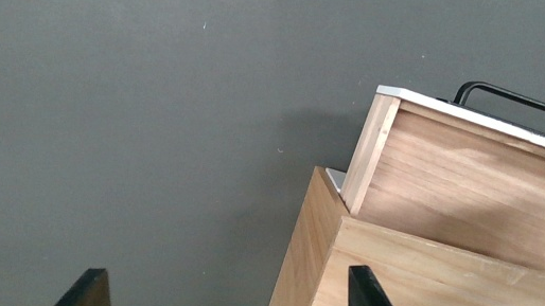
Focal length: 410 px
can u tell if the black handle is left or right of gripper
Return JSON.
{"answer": "right"}
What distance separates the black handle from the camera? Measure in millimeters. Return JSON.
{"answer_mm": 425}
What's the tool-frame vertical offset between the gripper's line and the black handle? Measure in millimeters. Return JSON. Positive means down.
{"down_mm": -87}
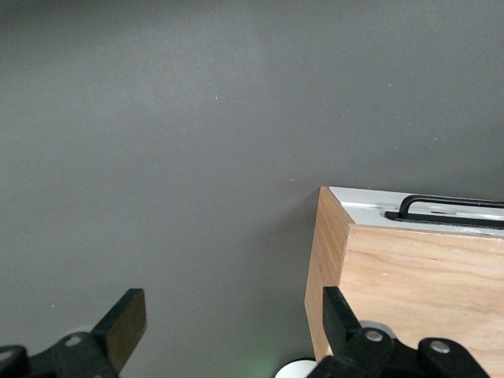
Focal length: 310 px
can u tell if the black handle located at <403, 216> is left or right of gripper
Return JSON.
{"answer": "right"}
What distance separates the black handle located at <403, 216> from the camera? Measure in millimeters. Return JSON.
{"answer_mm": 417}
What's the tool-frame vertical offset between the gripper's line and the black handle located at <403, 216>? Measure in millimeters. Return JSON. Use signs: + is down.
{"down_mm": -7}
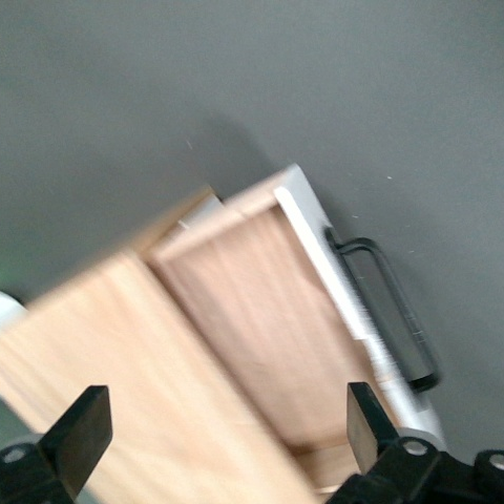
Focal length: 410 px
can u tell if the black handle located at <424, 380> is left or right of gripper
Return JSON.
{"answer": "right"}
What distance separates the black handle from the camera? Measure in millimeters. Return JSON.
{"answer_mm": 377}
